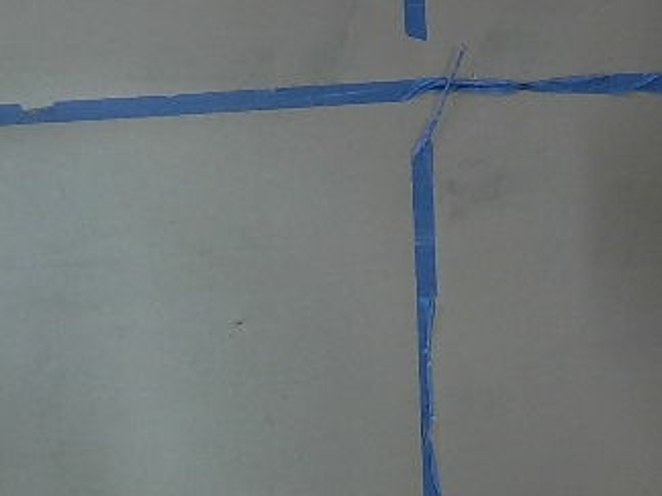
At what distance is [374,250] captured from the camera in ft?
1.533

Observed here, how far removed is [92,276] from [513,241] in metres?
0.209

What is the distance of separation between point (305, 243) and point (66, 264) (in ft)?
0.392

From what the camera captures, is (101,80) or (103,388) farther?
(103,388)

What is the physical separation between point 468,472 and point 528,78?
0.202 m

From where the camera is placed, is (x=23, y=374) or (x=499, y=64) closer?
(x=499, y=64)

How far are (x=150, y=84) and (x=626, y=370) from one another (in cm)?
27.5

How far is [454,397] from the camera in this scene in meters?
0.484

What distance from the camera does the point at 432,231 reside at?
1.526ft

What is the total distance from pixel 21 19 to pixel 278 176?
0.144 metres

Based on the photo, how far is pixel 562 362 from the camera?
47.9 centimetres

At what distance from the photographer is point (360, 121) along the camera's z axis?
0.453m

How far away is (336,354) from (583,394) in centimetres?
12.6

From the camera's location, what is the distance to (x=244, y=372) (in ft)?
1.583

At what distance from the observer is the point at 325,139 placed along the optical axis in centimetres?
45.5

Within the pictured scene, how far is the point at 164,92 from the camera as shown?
0.451 m

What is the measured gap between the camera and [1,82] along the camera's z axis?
450 millimetres

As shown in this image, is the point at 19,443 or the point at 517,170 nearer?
the point at 517,170

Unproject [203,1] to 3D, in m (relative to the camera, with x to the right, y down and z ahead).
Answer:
(-0.061, -0.117, 0.441)

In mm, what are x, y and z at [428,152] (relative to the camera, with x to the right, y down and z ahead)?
(47, -47, 456)

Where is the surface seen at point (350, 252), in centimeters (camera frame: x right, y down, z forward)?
(1.0, 0.2, 46.8)
